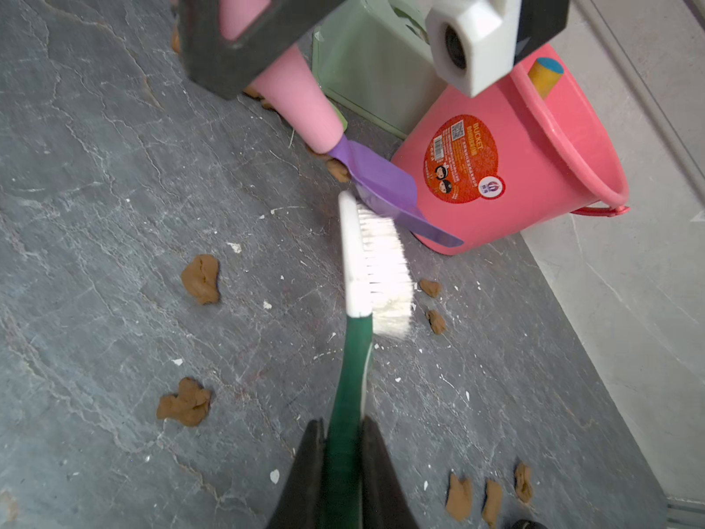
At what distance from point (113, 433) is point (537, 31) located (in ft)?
0.908

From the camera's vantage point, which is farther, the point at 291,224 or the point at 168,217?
the point at 291,224

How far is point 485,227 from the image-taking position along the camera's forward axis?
32.4 cm

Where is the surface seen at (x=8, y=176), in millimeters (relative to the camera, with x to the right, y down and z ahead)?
(-211, -50, 177)

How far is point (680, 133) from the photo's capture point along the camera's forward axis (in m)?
0.429

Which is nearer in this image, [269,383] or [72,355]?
[72,355]

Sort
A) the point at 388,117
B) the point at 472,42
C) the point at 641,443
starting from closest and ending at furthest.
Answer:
the point at 472,42 < the point at 388,117 < the point at 641,443

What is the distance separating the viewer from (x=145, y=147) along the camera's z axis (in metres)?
0.228

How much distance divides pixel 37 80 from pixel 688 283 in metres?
0.793

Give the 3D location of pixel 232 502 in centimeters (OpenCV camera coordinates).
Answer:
(-7.5, 13.9, 18.4)

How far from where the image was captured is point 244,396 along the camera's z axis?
20.8 centimetres

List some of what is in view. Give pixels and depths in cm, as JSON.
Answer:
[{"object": "floor", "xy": [76, 229], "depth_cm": 18.7}, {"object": "green-handled brush", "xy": [382, 270], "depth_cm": 12.5}, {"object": "bucket", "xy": [548, 151], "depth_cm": 24.1}]

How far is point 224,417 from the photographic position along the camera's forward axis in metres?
0.197

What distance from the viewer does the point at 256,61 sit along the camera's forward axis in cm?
9.0

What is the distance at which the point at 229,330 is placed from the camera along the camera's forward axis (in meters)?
0.217

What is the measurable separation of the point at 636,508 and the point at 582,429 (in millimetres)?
140

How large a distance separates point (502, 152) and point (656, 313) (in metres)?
0.467

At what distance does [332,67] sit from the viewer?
0.360 m
